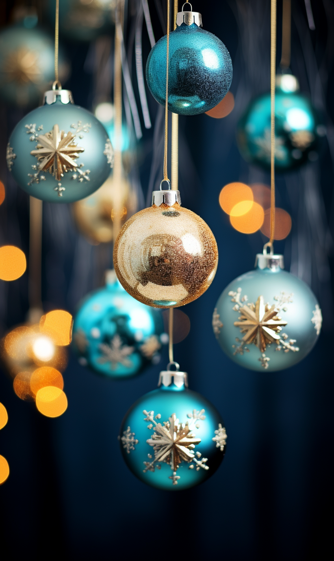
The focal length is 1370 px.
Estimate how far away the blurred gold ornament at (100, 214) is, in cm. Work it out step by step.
Endpoints: (80, 231), (134, 191)
Physical size ≈ 5.1 cm
Size in pixels = √((134 - 80)² + (231 - 191)²) = 67 px
Distance from the camera = focal length × physical size / size in pixels = 1370 × 5.1 / 67 = 104.3 cm
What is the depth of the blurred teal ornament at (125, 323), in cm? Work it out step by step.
Endpoints: (83, 298), (158, 362)
Physical size ≈ 6.6 cm
Size in pixels = √((158 - 83)² + (362 - 298)²) = 99 px
Distance from the camera = focal length × physical size / size in pixels = 1370 × 6.6 / 99 = 91.3 cm
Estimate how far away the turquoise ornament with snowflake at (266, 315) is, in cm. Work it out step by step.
Endpoints: (302, 281), (230, 358)
Physical size ≈ 6.6 cm
Size in pixels = √((302 - 230)² + (358 - 281)²) = 105 px
Distance from the camera = focal length × physical size / size in pixels = 1370 × 6.6 / 105 = 86.1 cm
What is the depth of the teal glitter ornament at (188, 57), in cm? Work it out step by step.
Endpoints: (188, 11), (188, 115)
Physical size ≈ 6.0 cm
Size in pixels = 115 - 11 = 104 px
Distance from the camera = focal length × physical size / size in pixels = 1370 × 6.0 / 104 = 79.0 cm
